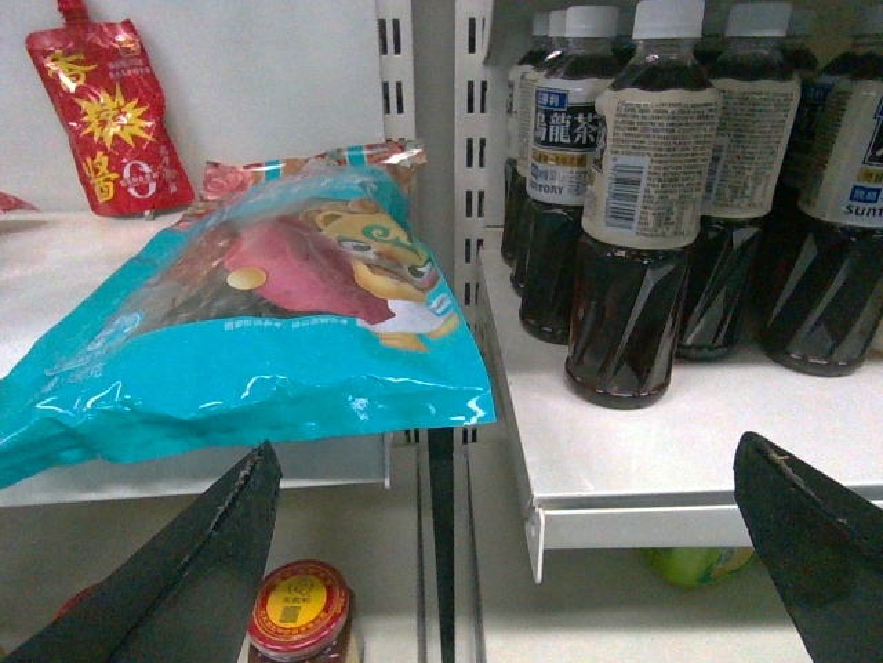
[request] Measured only along the gripper's pointing direction, how far away from the fingertips is the colourful packet at (x=290, y=314), in inches? Round it.
[reply] 5
[request] Tell me whether the colourful packet at (x=290, y=314) sits left of the fingers. True or false?
[reply] True
